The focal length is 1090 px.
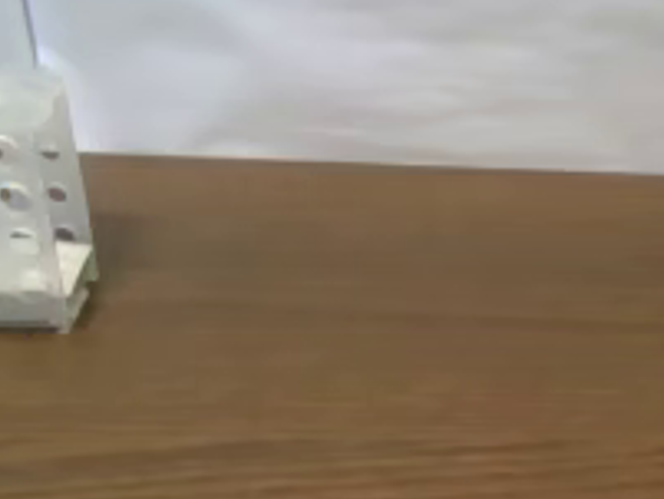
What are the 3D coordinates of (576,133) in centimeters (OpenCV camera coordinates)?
(14.0, -6.7, 61.8)

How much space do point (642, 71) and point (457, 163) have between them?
0.387ft

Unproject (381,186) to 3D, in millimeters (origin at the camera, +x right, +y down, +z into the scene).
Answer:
(29, -34, 613)

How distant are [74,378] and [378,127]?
244mm

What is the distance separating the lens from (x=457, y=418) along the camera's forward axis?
16.63 inches

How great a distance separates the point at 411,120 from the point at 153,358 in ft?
0.75

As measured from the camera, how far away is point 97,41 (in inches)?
24.82

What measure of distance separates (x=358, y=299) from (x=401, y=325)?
0.100 feet

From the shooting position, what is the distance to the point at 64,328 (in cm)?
49.1

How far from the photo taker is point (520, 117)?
61.8cm

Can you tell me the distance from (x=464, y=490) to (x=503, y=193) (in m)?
0.25

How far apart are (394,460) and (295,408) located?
0.168ft

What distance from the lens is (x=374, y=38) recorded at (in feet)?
2.00

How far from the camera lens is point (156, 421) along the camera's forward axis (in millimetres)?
431

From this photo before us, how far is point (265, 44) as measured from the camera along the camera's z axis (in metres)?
0.62

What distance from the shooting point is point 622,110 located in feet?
2.00

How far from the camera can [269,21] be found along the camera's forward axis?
2.012 ft

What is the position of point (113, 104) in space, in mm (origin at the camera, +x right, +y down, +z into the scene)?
(-111, -77, 644)
